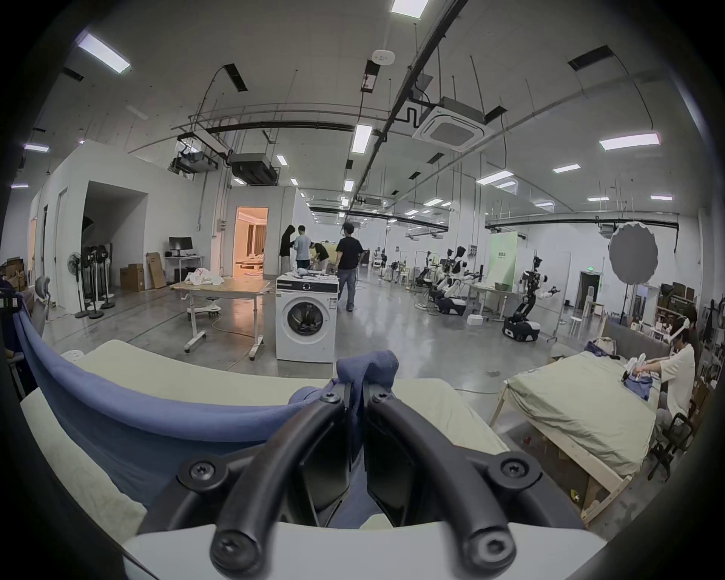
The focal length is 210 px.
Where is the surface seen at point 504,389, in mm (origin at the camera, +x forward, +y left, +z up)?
(1226, -1022, -711)

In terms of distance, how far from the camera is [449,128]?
250.8cm

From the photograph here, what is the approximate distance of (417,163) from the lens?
7.63 meters

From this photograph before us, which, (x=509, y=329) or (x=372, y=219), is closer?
(x=509, y=329)

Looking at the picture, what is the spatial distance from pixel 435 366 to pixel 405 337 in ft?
2.98

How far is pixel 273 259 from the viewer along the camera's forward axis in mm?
6478

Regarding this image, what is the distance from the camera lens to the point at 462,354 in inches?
103.46

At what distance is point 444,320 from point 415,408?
12.190 feet

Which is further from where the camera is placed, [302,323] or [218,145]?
[218,145]

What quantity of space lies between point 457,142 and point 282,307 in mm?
3696

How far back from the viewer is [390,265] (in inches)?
304.79

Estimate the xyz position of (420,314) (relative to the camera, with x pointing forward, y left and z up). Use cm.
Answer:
(454.6, -125.9, -51.6)

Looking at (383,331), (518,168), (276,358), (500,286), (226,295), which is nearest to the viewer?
(226,295)

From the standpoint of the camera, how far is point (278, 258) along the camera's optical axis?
648.3 centimetres

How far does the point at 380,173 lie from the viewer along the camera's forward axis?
821.6cm

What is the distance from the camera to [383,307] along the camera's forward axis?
4.85m

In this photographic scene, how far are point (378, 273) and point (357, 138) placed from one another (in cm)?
495.1

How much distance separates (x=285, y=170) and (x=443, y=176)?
6.41 m

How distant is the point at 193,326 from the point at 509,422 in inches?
129.00

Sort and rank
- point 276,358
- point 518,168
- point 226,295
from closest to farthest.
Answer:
point 226,295
point 276,358
point 518,168

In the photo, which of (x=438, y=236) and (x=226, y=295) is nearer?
(x=226, y=295)

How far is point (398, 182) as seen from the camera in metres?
8.45

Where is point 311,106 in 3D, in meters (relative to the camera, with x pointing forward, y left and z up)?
(3.848, 1.242, 4.453)
